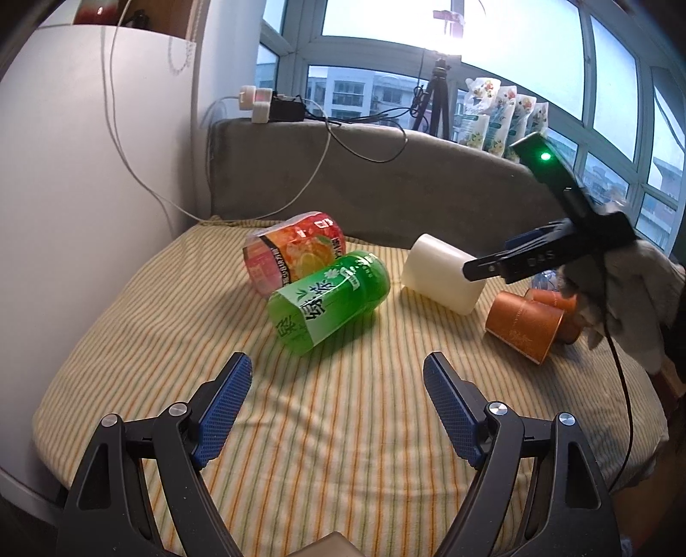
From the camera's view, which side of the cup should I push, left or right, to slide it away from the green bottle near 311,308? left
In image pixel coordinates, with x growing rightward, does the cup have a smaller x value than the green bottle near 311,308? no
